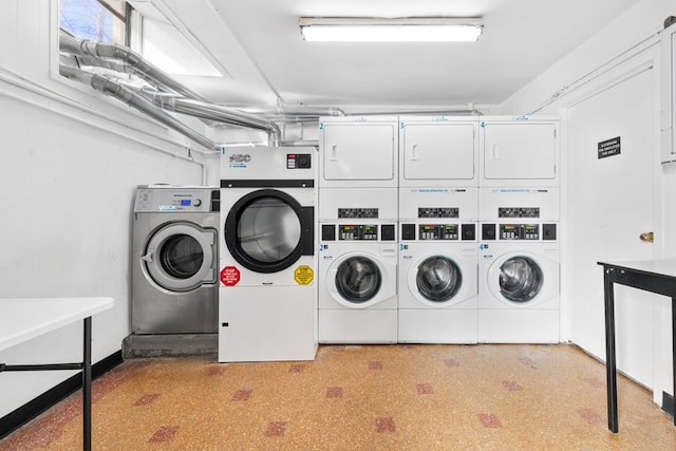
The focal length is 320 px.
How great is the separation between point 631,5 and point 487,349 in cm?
273

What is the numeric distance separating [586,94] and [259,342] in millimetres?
3297

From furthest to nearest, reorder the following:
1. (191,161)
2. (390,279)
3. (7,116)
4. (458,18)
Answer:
(191,161)
(390,279)
(458,18)
(7,116)

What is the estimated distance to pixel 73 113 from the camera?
2074 mm

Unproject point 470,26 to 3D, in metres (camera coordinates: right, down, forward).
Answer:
(0.95, -1.42, 2.26)

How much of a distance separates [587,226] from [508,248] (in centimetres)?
61

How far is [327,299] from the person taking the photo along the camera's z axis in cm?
284

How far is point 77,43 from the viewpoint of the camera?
215cm

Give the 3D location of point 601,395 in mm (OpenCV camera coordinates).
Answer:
(1701, 1098, 2041)

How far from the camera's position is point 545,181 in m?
2.83

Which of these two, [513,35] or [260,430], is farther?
[513,35]

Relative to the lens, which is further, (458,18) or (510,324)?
(510,324)

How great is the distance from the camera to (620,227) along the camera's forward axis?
2283 millimetres

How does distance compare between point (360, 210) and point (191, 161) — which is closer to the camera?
point (360, 210)

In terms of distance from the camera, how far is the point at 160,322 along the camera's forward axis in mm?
2664

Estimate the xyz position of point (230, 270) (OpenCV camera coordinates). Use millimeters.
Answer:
(-844, 357, 2488)

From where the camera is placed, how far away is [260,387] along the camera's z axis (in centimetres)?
215

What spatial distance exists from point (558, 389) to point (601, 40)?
2.57m

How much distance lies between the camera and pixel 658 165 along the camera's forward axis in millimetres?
1971

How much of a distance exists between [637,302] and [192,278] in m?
3.30

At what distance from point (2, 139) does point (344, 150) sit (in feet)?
7.18

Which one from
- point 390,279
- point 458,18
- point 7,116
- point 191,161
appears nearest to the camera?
point 7,116

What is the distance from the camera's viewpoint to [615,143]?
2.31m
